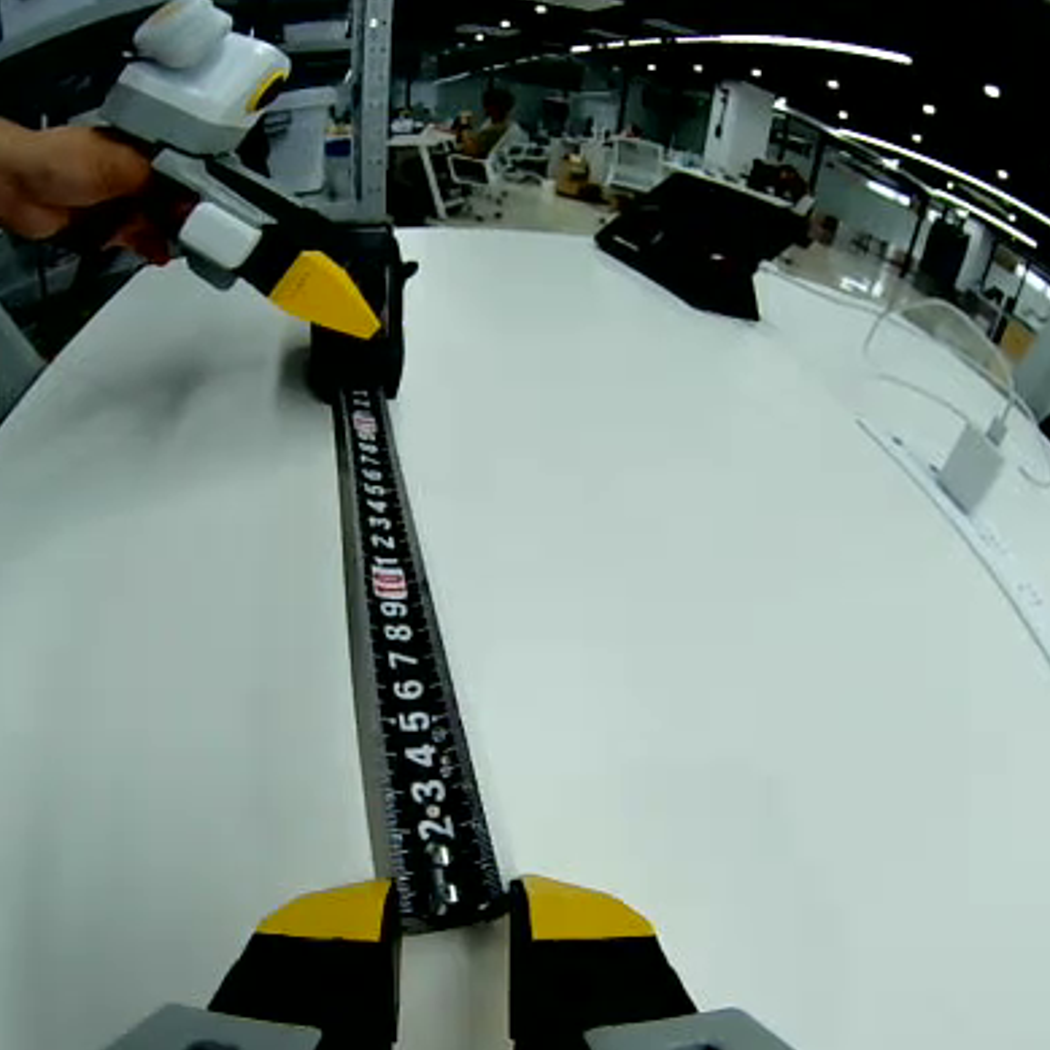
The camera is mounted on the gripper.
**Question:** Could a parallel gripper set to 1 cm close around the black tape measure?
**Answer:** no

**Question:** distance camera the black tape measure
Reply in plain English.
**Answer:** 12.8 cm from the camera.

